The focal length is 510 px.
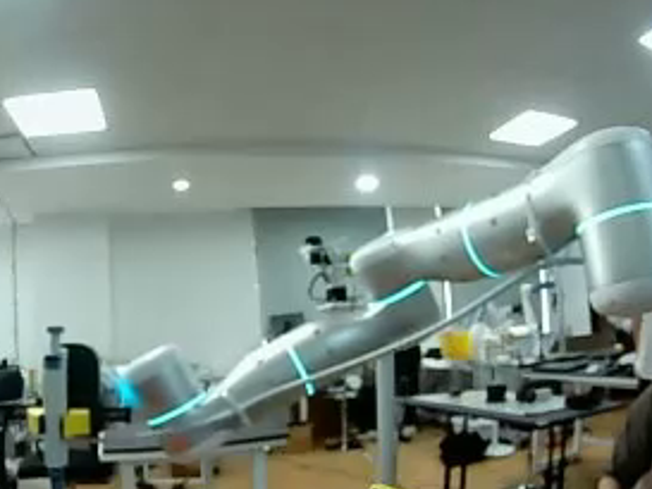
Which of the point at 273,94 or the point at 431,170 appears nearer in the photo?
the point at 273,94

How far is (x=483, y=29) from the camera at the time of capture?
2644 millimetres

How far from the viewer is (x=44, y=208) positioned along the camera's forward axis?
441.6 cm

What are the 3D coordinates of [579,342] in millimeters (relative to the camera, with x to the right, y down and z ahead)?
(3102, 1015, 5471)

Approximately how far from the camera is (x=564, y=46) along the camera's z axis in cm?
277.8

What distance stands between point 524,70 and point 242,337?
383.3cm

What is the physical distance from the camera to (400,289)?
76.6 cm

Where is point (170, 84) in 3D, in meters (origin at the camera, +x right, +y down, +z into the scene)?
(-0.888, -0.994, 2.884)

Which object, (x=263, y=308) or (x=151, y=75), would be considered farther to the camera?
(x=263, y=308)

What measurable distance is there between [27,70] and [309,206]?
378.7cm

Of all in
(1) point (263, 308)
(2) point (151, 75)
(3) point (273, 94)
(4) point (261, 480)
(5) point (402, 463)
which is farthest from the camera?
(1) point (263, 308)

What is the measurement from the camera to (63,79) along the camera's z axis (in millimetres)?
2518

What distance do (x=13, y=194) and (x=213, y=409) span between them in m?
4.166

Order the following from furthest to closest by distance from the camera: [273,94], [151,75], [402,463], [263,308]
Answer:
[263,308] > [402,463] > [273,94] > [151,75]

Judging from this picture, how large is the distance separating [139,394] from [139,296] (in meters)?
4.602

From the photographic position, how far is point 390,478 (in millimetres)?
2335

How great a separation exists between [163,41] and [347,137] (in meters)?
2.025

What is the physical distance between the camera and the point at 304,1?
90.10 inches

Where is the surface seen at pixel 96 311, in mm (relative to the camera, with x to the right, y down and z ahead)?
(-2316, 668, 4751)

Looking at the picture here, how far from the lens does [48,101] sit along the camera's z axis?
2657 mm

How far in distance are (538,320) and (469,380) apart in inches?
37.51

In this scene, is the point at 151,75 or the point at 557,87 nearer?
the point at 151,75

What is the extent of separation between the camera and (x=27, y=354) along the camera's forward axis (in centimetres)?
438.3
